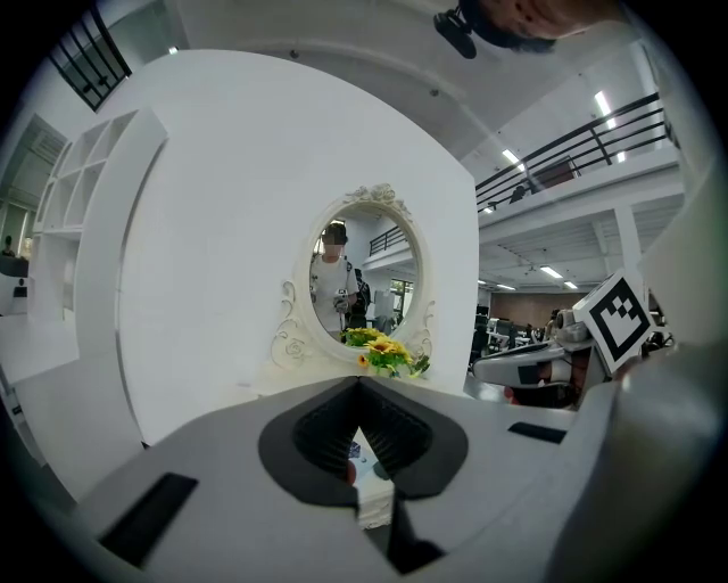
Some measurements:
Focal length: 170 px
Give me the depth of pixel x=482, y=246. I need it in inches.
122.5 inches
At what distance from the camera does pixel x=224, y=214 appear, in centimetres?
51.6 centimetres
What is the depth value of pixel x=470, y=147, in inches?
126.4 inches
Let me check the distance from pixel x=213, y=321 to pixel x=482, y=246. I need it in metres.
4.172 metres
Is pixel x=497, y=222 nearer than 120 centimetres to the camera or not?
no
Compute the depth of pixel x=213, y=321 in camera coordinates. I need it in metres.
0.536 metres
